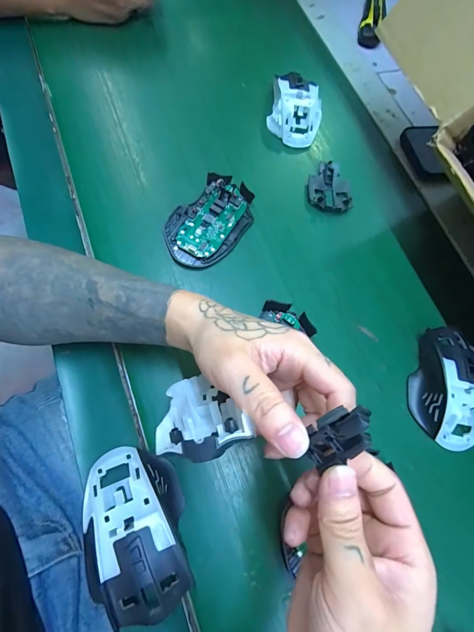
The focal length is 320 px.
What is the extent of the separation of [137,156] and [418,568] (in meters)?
0.43

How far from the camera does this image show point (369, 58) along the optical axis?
493 mm

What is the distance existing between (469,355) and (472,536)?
0.16 m

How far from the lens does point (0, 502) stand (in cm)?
33.0

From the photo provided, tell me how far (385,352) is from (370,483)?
177mm

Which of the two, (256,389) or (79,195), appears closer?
(256,389)

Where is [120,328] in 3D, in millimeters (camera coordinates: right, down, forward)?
(-89, 9, 248)

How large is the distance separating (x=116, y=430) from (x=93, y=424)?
21 mm

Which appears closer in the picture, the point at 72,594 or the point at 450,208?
the point at 72,594

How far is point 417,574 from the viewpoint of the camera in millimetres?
159

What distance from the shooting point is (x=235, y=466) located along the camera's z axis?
0.28 metres

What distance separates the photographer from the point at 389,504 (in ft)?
0.58

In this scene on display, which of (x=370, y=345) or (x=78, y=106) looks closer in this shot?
(x=370, y=345)

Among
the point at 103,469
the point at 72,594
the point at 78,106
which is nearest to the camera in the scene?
the point at 103,469

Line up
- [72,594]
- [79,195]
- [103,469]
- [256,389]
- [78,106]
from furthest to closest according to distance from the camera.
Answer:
1. [79,195]
2. [78,106]
3. [72,594]
4. [103,469]
5. [256,389]

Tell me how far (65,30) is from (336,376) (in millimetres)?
568

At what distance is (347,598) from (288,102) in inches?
18.27

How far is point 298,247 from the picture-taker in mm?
365

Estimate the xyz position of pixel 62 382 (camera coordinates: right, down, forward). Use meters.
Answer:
(-0.157, 0.060, 0.290)

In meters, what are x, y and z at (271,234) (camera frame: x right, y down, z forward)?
(0.039, -0.093, 0.367)

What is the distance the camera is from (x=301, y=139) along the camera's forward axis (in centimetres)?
40.9

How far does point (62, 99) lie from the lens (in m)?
0.40

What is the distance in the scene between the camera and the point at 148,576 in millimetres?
220
